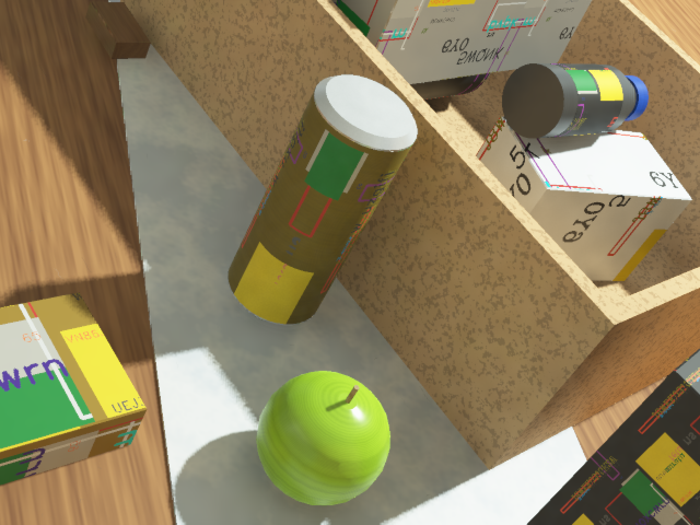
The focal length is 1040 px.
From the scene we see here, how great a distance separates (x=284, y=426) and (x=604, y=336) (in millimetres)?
152

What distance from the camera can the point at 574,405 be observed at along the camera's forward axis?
555 millimetres

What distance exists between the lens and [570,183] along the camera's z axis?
619 mm

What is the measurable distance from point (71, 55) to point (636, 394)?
0.409 metres

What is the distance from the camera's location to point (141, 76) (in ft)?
2.176

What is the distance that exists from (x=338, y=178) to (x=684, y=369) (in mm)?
182

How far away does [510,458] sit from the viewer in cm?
55.8

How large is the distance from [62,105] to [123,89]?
0.045 meters

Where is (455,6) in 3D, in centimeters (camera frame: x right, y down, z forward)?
(6.1, -14.8, 60.0)

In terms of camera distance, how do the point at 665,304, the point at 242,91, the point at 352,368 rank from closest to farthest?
the point at 665,304
the point at 352,368
the point at 242,91

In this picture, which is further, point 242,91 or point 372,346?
point 242,91

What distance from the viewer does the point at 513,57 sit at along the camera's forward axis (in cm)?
68.2

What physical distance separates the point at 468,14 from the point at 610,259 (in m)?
0.193

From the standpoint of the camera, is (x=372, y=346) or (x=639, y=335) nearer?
(x=639, y=335)

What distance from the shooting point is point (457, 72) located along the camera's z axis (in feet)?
2.139

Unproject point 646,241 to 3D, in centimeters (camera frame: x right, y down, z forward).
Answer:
(19.8, -1.4, 68.8)

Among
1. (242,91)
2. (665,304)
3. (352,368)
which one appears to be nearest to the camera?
(665,304)

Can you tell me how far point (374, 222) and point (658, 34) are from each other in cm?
30.5

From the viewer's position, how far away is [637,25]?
2.465ft

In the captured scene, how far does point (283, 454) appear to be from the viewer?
454 mm

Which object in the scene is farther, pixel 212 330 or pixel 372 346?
pixel 372 346

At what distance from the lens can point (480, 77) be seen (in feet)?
2.496

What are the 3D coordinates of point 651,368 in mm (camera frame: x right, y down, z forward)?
(179, 63, 613)
